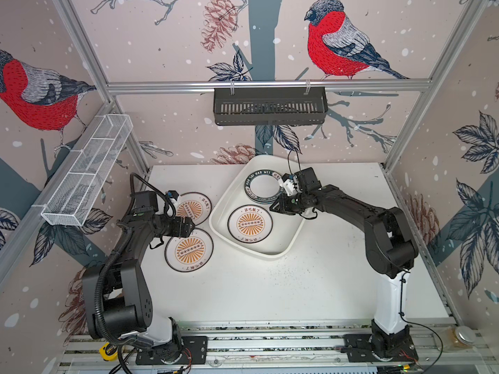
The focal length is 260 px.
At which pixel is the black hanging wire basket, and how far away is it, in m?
(247, 108), 1.069 m
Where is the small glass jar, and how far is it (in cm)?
(460, 338), 67.3 cm
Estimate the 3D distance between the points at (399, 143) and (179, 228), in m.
1.008
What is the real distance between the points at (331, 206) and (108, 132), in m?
0.815
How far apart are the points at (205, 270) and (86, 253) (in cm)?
40.2
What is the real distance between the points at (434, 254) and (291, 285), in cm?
56.9
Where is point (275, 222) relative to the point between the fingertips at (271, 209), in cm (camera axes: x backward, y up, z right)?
-5.3, -5.8, 1.9
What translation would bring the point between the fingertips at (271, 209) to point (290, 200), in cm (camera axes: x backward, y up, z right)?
9.3, 3.8, 5.6
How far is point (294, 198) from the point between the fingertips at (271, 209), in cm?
13.4
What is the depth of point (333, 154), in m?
1.225
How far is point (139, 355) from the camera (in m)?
0.738
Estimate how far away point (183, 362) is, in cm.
72.3
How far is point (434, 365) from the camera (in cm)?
70.4
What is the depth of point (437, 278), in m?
0.938
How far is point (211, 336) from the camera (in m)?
0.784
